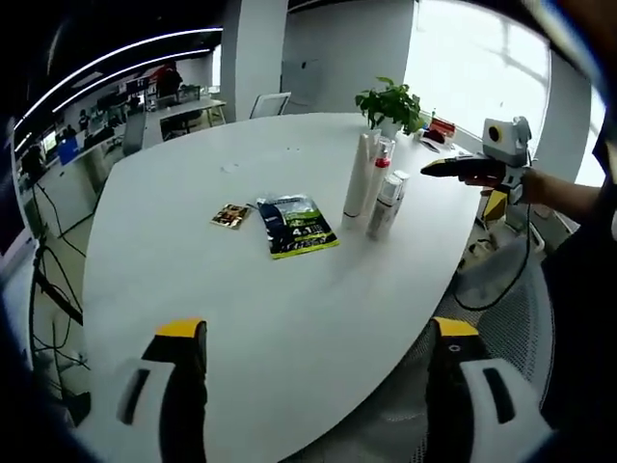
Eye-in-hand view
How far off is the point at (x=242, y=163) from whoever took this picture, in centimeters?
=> 56.4 cm, roughly.
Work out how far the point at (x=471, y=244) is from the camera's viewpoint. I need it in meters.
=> The camera is 1.416 m from the point at (x=471, y=244).
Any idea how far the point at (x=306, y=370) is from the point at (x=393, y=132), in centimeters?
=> They're about 113.5 cm apart.
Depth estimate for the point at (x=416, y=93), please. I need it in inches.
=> Somewhere near 71.5 in.
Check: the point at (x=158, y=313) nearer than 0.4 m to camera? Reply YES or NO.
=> YES
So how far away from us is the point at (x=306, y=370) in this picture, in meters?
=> Around 0.196 m.
